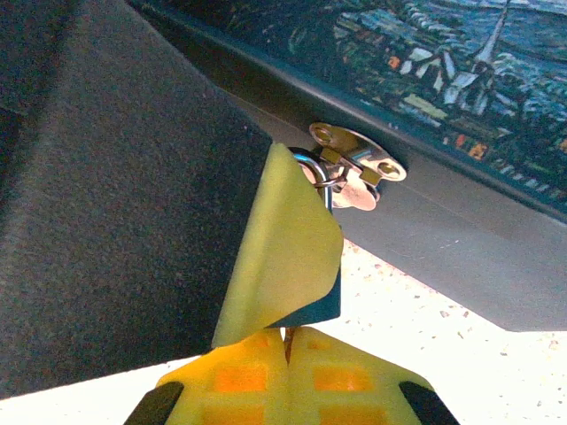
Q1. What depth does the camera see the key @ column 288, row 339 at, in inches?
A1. approx. 3 in

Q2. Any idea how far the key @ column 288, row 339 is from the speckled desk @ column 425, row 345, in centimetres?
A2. approx. 11 cm

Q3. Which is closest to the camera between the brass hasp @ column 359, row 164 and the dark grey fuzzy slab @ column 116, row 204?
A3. the dark grey fuzzy slab

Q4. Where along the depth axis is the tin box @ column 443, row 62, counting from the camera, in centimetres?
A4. approx. 8 cm

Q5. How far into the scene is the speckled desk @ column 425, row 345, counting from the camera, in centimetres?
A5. approx. 16 cm

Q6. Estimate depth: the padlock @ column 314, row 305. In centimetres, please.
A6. approx. 9 cm

